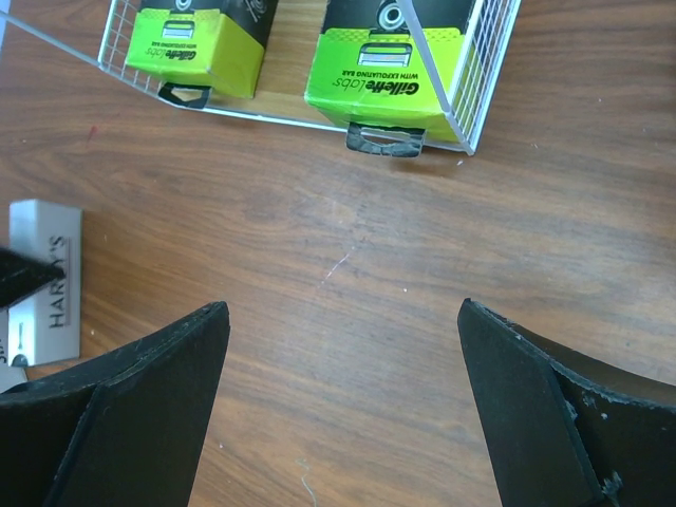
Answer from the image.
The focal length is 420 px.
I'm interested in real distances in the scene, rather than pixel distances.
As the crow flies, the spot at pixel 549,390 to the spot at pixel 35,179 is 0.617 meters.
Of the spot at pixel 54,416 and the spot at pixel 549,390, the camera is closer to the spot at pixel 54,416.
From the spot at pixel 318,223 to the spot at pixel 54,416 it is 0.281 meters.
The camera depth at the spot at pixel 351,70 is 0.258 meters.
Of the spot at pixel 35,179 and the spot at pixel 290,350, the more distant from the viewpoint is the spot at pixel 35,179.
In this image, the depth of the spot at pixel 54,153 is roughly 0.496 meters.
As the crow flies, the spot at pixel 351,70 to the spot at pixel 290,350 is 0.215 meters.
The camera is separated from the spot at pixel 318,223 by 0.336 meters.
